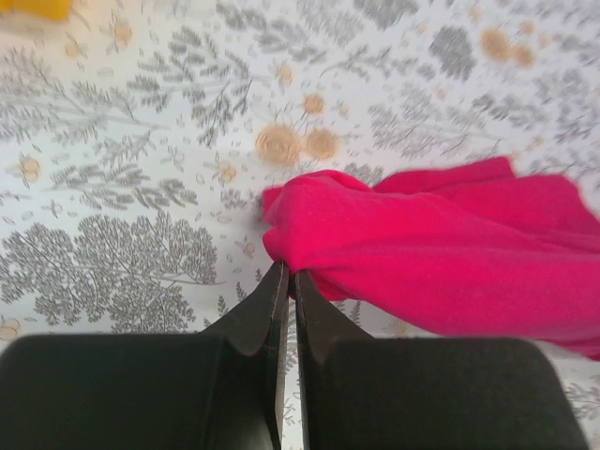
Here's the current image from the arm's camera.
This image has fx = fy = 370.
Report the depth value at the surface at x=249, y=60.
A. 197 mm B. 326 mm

B

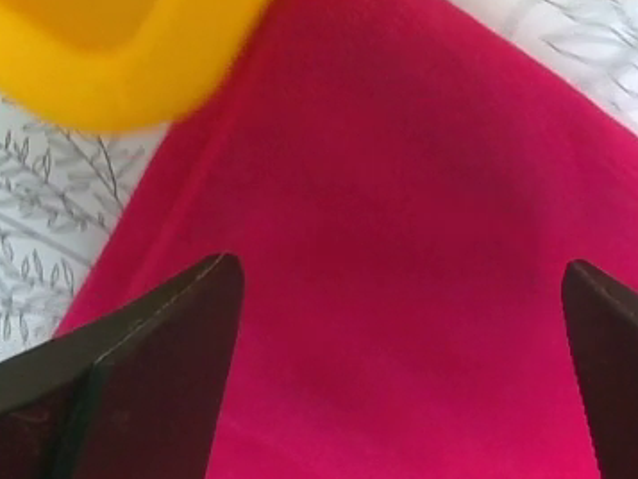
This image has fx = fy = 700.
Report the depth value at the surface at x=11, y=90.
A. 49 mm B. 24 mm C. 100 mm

C

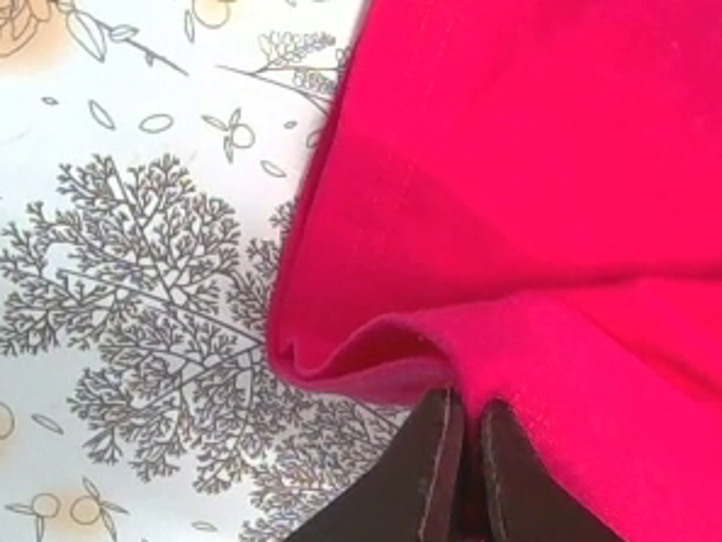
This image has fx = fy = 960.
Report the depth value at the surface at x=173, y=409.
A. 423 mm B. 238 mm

B

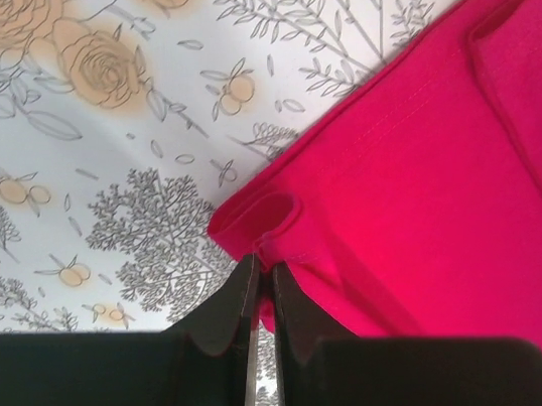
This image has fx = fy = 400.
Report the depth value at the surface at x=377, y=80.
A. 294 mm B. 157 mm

B

